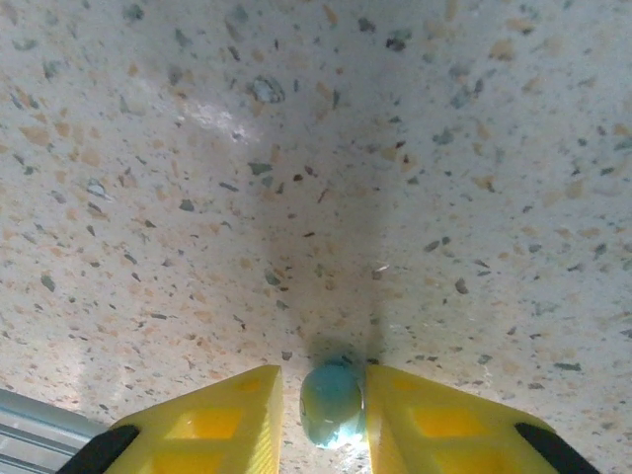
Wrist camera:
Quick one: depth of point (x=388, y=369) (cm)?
approximately 8.5 cm
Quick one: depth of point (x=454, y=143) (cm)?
approximately 6.1 cm
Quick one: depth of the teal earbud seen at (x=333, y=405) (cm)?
approximately 8.8 cm
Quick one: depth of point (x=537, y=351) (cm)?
approximately 8.3 cm
